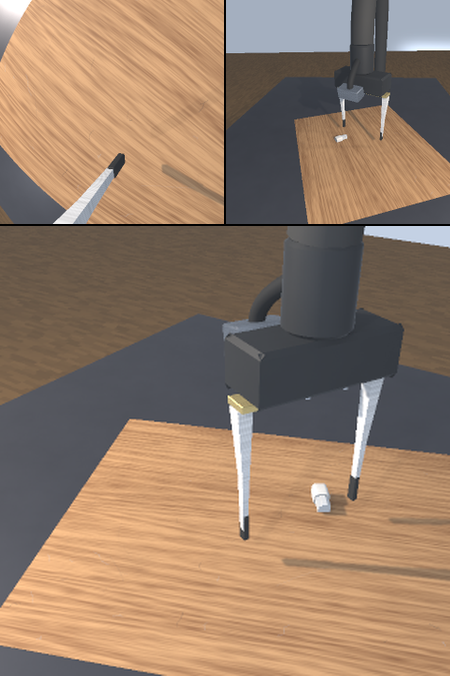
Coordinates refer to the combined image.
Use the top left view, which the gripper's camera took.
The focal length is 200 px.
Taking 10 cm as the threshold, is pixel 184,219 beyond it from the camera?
Yep

